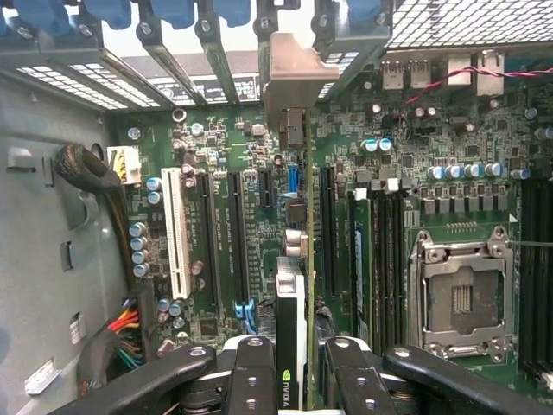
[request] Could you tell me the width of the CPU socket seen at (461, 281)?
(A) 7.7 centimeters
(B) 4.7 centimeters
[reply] (A) 7.7 centimeters
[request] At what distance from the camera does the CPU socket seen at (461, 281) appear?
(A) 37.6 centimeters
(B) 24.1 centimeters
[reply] (B) 24.1 centimeters
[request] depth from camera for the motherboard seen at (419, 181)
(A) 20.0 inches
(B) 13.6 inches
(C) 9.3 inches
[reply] (C) 9.3 inches
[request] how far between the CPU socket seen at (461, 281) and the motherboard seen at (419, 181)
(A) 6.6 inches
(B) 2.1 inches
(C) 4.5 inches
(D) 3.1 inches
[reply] (D) 3.1 inches
